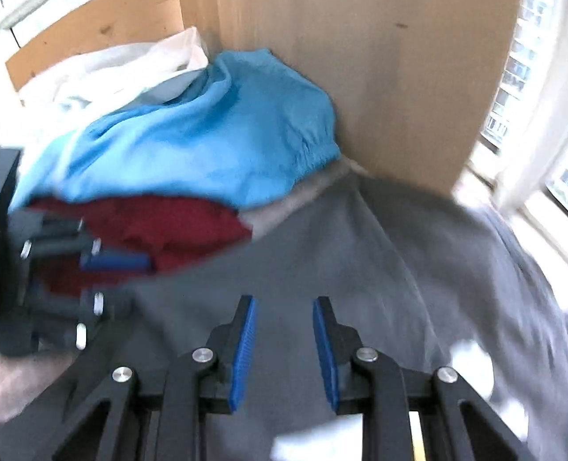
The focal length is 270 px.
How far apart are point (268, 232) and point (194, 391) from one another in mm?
161

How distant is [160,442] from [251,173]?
0.666ft

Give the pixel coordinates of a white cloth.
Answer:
[116,66]

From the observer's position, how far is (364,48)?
7.46 inches

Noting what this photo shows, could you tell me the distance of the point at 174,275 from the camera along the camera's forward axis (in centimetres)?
19.0

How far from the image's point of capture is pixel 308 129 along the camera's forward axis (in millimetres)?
236

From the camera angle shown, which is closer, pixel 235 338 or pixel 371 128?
pixel 235 338

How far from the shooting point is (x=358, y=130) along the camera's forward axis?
0.25 m

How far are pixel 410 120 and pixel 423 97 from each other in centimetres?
2.6

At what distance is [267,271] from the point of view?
19.5cm

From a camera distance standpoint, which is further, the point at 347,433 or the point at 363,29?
the point at 363,29

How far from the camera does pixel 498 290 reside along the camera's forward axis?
149mm

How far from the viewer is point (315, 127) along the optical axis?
236 mm

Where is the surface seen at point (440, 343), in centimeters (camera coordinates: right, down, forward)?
(9.7, 7.0, 13.7)

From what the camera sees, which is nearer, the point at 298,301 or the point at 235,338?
the point at 235,338

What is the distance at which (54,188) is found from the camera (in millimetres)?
173

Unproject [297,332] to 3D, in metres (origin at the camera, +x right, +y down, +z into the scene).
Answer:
(0.009, 0.064, 0.163)

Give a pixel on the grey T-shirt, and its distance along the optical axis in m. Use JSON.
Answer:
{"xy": [372, 270], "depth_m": 0.182}

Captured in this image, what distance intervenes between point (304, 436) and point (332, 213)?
16.7cm
